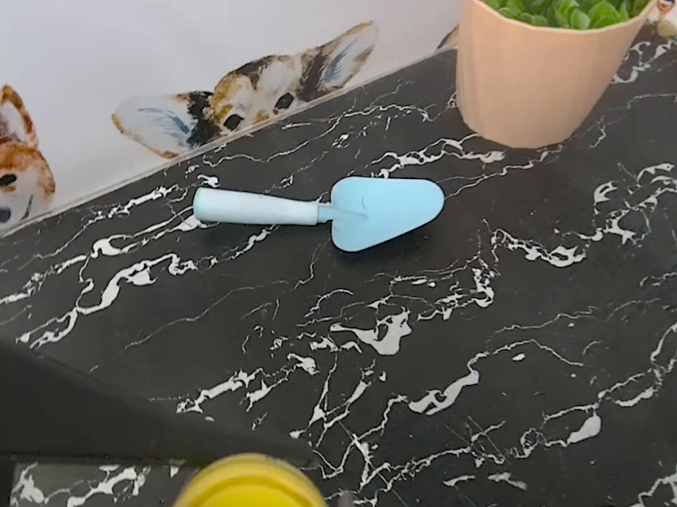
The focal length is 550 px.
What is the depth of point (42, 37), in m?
0.435
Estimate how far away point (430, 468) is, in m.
0.329
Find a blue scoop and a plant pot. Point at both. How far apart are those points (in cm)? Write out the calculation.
Blue scoop: pixel (370, 211), depth ≈ 42.9 cm
Plant pot: pixel (533, 75), depth ≈ 39.8 cm
Gap in the image plane ≈ 14.5 cm
Depth gap = 42.9 − 39.8 = 3.1 cm
Total distance = √(gap in the image plane² + depth gap²) = √(14.5² + 3.1²) = 14.8 cm
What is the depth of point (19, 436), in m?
0.094
